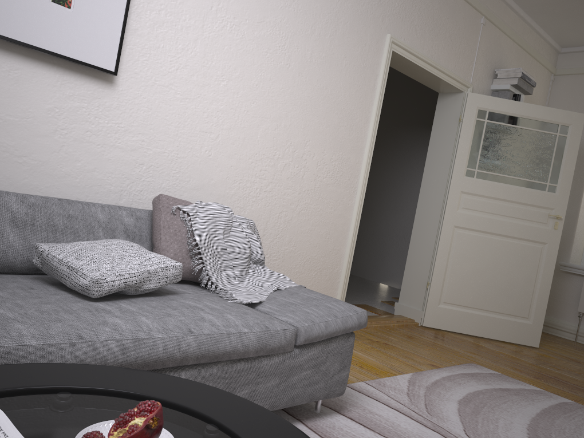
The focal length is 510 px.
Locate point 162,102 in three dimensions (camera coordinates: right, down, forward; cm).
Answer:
(-68, -61, 270)

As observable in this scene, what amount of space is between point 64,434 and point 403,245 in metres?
6.45

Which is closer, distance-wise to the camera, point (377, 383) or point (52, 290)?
point (52, 290)

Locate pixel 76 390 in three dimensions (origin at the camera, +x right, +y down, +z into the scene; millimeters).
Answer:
(-452, 361, 1083)

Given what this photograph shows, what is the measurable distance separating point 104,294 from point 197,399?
0.76 meters

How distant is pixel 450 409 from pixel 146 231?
1761 millimetres

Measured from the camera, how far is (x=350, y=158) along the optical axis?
371 centimetres

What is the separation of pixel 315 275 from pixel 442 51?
2221 mm

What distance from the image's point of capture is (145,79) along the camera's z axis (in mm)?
2616

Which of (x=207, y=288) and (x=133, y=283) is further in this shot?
(x=207, y=288)

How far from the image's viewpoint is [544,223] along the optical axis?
4.51 metres

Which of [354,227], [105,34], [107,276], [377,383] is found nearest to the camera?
[107,276]

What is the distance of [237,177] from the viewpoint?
3078 mm

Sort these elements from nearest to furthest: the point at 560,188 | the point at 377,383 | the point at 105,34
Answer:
1. the point at 105,34
2. the point at 377,383
3. the point at 560,188

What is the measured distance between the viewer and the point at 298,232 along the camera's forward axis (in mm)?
3470

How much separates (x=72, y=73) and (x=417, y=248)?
3.36 metres

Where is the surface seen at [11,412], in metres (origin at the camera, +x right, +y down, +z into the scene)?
(-0.51, 0.35, 0.95)

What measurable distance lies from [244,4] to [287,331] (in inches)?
77.0

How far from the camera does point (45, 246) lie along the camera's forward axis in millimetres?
1908

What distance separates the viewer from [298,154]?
337 cm

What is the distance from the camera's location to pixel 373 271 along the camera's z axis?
7385 mm

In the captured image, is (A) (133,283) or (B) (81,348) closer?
(B) (81,348)

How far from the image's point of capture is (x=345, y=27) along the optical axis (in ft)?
11.4
